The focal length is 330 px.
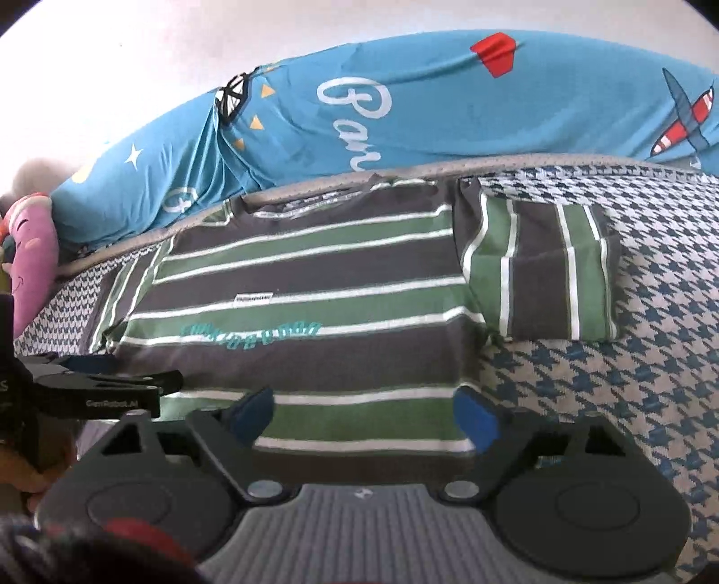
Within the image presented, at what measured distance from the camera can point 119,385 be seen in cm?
16.6

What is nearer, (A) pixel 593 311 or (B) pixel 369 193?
(A) pixel 593 311

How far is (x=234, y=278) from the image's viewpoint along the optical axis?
29.9 centimetres

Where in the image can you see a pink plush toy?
[32, 251]

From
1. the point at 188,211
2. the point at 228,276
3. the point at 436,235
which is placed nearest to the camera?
the point at 436,235

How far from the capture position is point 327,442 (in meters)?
0.184

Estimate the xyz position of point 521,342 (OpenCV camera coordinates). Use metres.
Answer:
(0.100, 0.020, 0.195)

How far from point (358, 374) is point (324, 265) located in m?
0.109

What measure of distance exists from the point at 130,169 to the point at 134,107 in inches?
5.49

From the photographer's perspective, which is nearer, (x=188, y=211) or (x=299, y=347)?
(x=299, y=347)

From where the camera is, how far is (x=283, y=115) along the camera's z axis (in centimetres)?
35.0

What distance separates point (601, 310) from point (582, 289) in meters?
0.020

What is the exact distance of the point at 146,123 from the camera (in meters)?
0.392

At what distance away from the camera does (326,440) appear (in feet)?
0.608

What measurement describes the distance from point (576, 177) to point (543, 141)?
60mm

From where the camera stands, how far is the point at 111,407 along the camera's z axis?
0.517 ft

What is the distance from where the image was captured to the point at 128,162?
406 millimetres

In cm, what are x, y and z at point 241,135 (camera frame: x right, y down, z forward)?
(-15.6, -22.4, 36.9)
